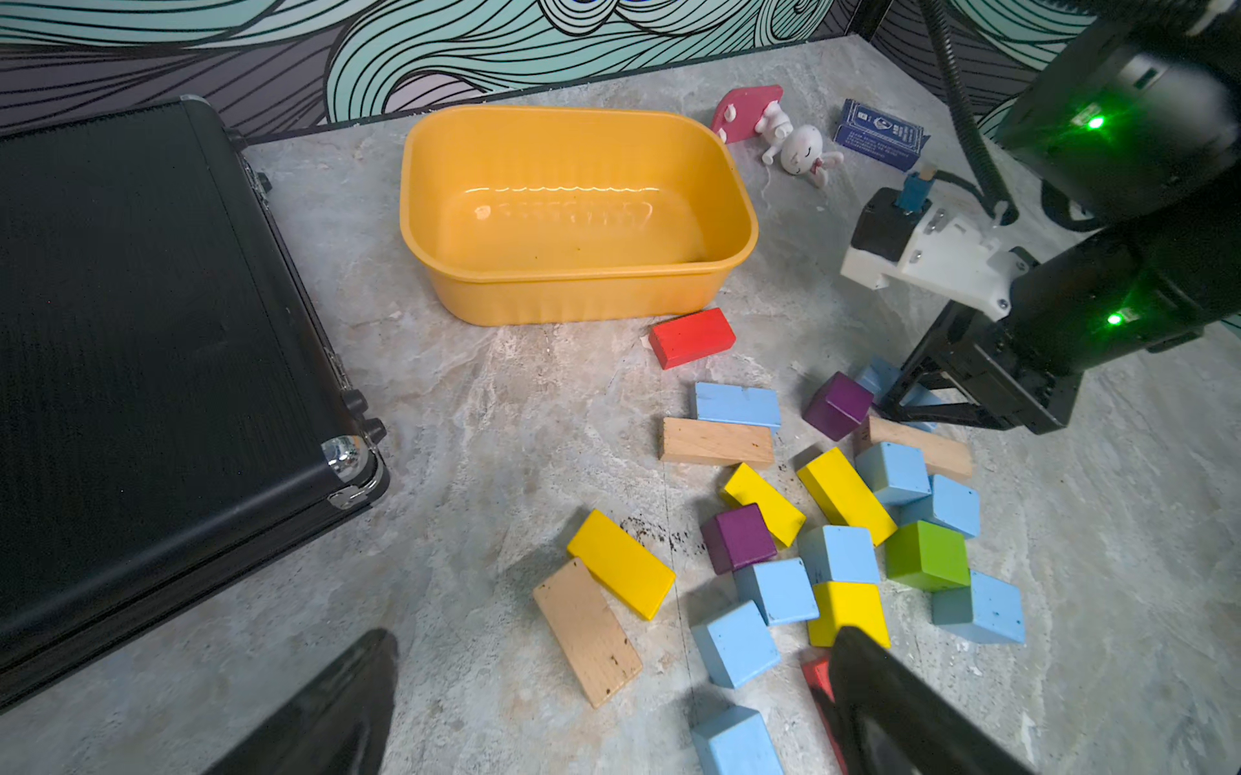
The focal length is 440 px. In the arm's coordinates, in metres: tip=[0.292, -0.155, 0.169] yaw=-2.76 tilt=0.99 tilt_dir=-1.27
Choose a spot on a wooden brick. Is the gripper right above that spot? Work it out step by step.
Wooden brick: pixel (587, 630)
Spot straight below the gripper: (580, 651)
Offset right in the picture: about 0.002 m
Offset up in the picture: about 0.009 m
Picture right, in the arm's axes = (cos(yaw), sin(yaw)) = (cos(-2.76), sin(-2.76)) = (-0.928, -0.372)
Picture up, in the arm's axes = (-sin(yaw), cos(yaw)) = (0.372, -0.928)
Move = offset right * picture right + offset up * picture up = 0.002 * (-0.928, -0.372) + 0.009 * (0.372, -0.928) = (0.001, -0.009) m
Target = tip + move = (0.292, -0.155) + (0.001, -0.009) = (0.293, -0.164) m
Distance to move = sqrt(0.001^2 + (-0.009)^2) = 0.009 m
Lined up (within 0.02 m)? 0.009 < 0.02, so yes
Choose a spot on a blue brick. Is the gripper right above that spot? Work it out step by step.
Blue brick: pixel (737, 404)
Spot straight below the gripper: (580, 651)
Offset right in the picture: about 0.105 m
Offset up in the picture: about 0.142 m
Picture right, in the arm's axes = (cos(yaw), sin(yaw)) = (cos(-2.76), sin(-2.76)) = (-0.928, -0.372)
Picture up, in the arm's axes = (-sin(yaw), cos(yaw)) = (0.372, -0.928)
Move = offset right * picture right + offset up * picture up = 0.105 * (-0.928, -0.372) + 0.142 * (0.372, -0.928) = (-0.045, -0.171) m
Target = tip + move = (0.292, -0.155) + (-0.045, -0.171) = (0.247, -0.326) m
Distance to move = sqrt((-0.045)^2 + (-0.171)^2) = 0.177 m
Lined up (within 0.02 m)? 0.177 >= 0.02, so no
